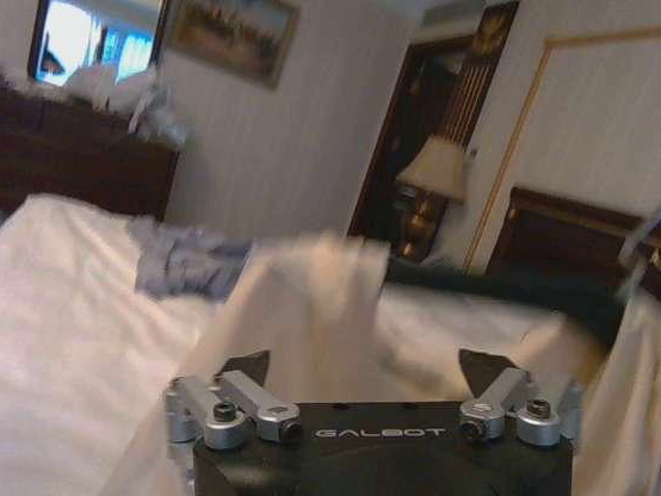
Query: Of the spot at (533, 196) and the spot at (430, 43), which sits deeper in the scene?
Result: The spot at (430, 43).
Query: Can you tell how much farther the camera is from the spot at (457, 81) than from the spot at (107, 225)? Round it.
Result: 164 centimetres.
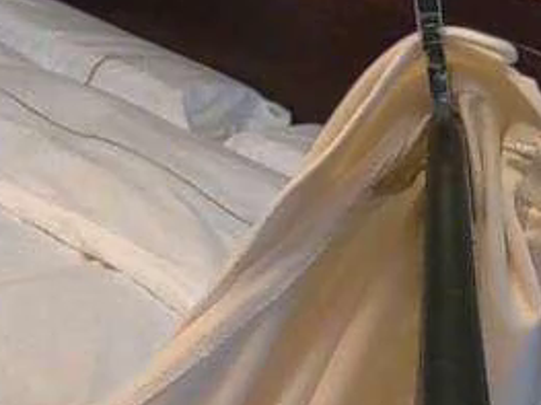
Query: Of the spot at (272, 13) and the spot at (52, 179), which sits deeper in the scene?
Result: The spot at (272, 13).
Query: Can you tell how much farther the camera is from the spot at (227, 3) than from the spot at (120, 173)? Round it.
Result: 104 centimetres.
